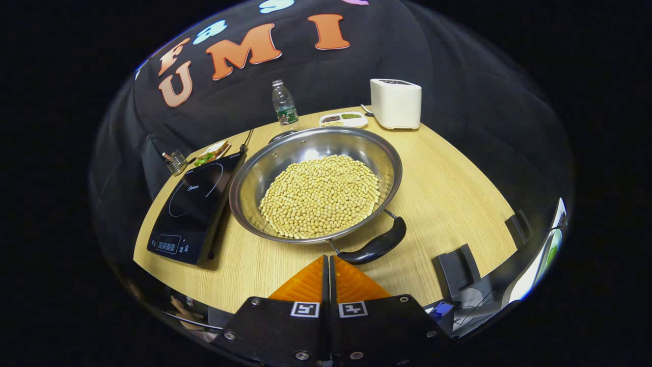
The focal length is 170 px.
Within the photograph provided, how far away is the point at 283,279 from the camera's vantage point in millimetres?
170

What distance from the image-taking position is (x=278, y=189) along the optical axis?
26.7 centimetres

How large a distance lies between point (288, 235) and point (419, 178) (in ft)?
0.787

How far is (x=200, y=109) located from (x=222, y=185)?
0.723 metres

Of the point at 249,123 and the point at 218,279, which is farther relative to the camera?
the point at 249,123

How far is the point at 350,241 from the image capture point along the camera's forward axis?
195 mm

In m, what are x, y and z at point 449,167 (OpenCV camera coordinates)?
(0.249, -0.047, 0.257)

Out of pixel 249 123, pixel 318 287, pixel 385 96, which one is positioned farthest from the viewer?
pixel 249 123

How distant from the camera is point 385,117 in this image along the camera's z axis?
38.3 cm

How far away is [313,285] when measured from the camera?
0.091 m

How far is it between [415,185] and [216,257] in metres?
0.359

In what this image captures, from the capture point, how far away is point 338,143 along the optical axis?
29.5 centimetres

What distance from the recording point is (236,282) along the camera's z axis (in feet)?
0.544

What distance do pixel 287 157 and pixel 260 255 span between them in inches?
8.12

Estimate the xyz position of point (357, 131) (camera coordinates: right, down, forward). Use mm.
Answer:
(55, -113, 266)

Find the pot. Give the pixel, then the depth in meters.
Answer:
[316, 183], 0.264 meters

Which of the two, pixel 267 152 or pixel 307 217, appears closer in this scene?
pixel 307 217

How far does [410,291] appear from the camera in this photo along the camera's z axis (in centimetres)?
12.5
